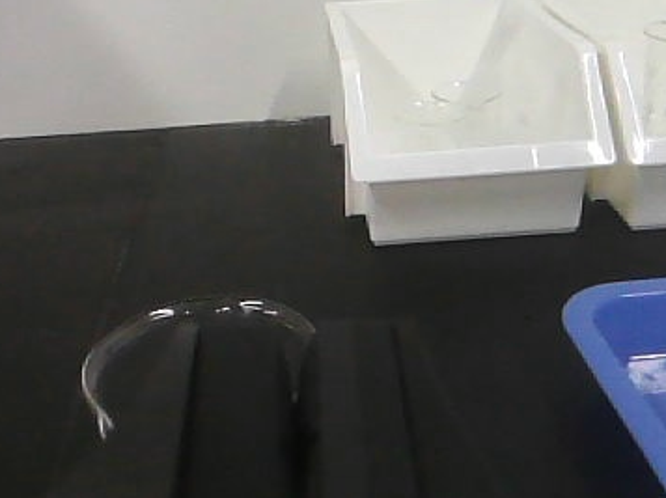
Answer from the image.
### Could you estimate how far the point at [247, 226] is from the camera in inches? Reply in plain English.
The camera is 24.0 in from the point at [247, 226].

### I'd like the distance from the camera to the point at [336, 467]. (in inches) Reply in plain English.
I'd estimate 3.4 in.

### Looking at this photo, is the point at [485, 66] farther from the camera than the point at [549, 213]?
yes

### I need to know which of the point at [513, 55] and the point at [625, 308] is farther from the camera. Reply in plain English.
The point at [513, 55] is farther.

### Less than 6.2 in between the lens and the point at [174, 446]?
yes

